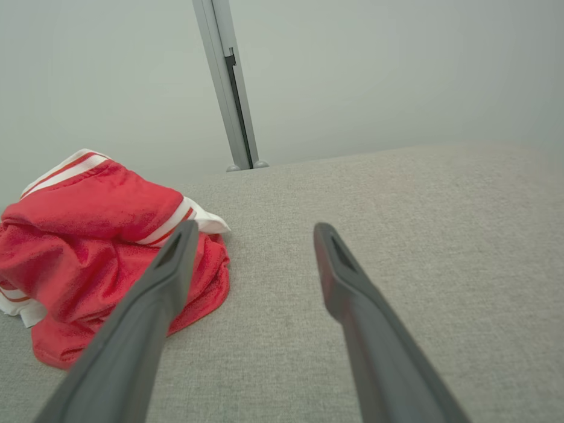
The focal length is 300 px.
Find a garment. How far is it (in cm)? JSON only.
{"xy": [66, 255], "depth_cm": 18.2}
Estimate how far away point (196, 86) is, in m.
0.645
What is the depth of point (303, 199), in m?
0.330
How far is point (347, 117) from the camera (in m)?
0.655
